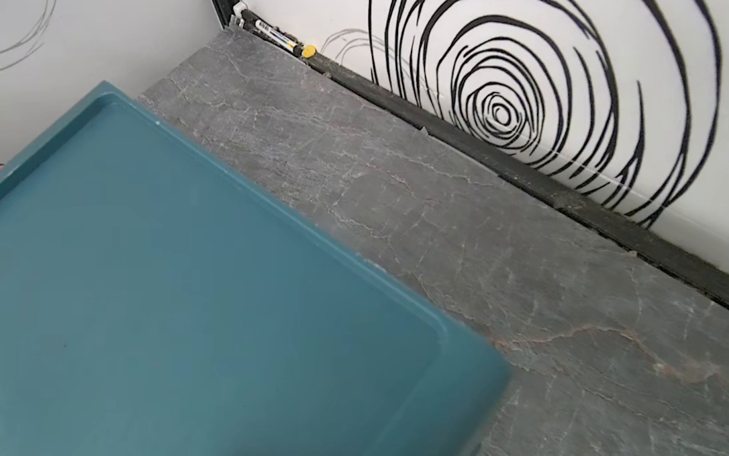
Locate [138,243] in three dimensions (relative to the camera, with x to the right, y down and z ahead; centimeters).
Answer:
(-7.4, 0.5, 13.8)

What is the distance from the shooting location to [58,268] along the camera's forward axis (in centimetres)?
13.7

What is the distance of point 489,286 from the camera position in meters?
0.36

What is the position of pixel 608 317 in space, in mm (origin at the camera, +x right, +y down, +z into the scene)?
(167, 60, 334)

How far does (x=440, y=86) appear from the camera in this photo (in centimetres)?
47.1

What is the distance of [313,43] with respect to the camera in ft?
1.92

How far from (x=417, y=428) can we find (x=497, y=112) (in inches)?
15.22

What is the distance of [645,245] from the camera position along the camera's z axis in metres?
0.38

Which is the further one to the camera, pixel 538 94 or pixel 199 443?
pixel 538 94

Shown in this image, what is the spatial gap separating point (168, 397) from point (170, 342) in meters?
0.01

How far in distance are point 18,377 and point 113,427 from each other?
0.130 feet

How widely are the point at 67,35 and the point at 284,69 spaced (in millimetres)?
276

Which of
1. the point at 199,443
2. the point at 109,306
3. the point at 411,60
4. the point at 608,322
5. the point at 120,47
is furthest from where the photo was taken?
the point at 120,47

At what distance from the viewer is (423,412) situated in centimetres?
9.5

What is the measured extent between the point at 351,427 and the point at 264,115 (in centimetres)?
45.4

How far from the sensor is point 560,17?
0.35 m

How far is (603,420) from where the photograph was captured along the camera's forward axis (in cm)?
29.9

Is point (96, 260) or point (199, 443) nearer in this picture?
point (199, 443)

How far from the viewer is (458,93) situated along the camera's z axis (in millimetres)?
460

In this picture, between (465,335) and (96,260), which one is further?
(96,260)

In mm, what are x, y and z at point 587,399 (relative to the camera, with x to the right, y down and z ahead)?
(142, 105, 306)

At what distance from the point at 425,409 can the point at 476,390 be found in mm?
12

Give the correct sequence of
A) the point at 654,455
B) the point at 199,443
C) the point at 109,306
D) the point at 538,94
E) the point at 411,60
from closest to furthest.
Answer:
the point at 199,443
the point at 109,306
the point at 654,455
the point at 538,94
the point at 411,60
